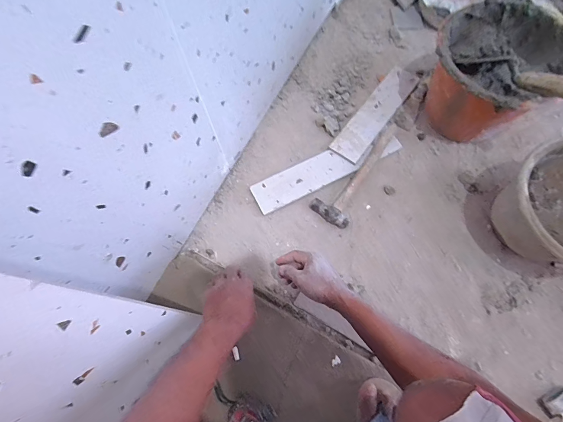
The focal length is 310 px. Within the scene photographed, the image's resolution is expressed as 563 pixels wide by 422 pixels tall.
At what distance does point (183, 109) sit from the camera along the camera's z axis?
45.3cm

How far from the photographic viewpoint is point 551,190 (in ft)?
1.886

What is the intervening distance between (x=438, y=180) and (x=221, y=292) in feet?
1.884

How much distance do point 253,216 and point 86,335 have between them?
1.401 feet

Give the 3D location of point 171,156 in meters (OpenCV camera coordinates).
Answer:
(-0.172, -0.086, 0.483)

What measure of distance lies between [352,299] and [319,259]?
0.089 meters

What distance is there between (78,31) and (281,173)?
0.508 meters

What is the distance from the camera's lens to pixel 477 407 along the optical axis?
0.694ft

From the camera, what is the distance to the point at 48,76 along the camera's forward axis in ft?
0.844

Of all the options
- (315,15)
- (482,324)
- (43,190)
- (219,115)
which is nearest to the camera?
(43,190)

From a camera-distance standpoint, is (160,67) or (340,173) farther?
(340,173)

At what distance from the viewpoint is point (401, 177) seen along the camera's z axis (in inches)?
28.81

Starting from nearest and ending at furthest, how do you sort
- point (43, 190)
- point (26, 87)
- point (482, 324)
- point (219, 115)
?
point (26, 87), point (43, 190), point (219, 115), point (482, 324)

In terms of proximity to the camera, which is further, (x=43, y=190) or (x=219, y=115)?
(x=219, y=115)

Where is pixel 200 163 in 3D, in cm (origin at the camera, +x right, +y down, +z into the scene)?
(-15.1, -8.9, 57.3)

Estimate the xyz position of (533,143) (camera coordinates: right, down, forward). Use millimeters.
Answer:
(629, -168, 771)

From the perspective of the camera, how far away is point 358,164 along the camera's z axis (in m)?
0.737

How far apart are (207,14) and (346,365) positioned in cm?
61.9

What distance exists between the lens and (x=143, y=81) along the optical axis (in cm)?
35.7

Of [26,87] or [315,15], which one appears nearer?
[26,87]

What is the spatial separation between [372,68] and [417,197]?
0.381 m

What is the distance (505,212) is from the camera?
672 mm

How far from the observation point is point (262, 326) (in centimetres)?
59.8
